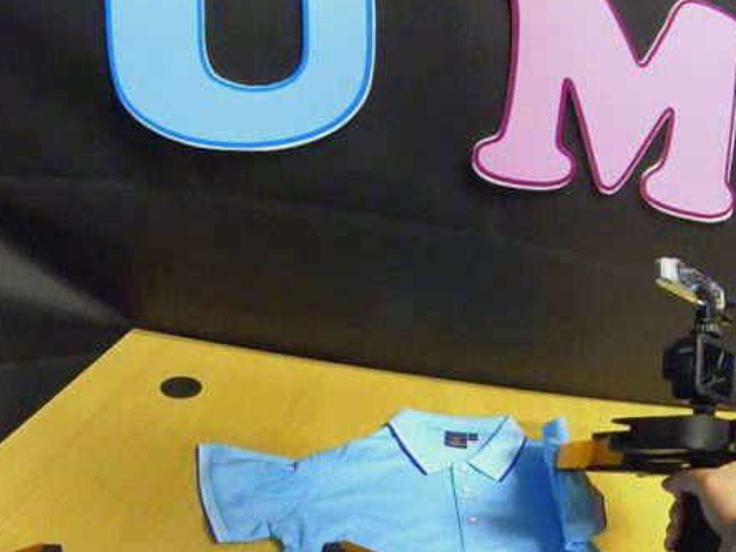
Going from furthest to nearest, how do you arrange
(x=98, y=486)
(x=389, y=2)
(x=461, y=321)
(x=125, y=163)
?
(x=461, y=321)
(x=125, y=163)
(x=389, y=2)
(x=98, y=486)

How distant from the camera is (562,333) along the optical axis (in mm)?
647

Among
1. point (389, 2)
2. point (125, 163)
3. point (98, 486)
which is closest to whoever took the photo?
point (98, 486)

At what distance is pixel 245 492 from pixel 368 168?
393mm

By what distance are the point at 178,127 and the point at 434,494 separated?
51.4 cm

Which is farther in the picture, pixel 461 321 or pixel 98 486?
pixel 461 321

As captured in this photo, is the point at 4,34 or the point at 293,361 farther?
the point at 293,361

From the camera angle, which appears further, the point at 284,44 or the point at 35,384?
the point at 35,384

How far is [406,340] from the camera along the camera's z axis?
66.9 centimetres

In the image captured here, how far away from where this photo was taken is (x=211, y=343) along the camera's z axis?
27.77 inches

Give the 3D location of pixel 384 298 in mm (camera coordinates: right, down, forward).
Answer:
(21, 30, 641)

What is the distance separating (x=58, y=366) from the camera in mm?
685

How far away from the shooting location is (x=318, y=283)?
2.093 feet

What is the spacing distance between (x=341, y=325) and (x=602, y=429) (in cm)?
37.6

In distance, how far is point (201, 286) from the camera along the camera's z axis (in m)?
0.650

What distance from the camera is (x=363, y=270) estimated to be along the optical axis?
24.49 inches

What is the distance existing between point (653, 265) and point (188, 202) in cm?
56.3

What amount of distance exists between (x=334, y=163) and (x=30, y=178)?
0.382m

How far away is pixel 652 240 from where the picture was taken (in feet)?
1.865

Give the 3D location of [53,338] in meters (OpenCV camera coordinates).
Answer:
(-0.452, 0.101, 0.668)

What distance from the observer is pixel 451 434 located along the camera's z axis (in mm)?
596

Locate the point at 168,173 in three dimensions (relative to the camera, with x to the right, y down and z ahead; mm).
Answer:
(-221, -136, 565)

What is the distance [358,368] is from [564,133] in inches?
16.41
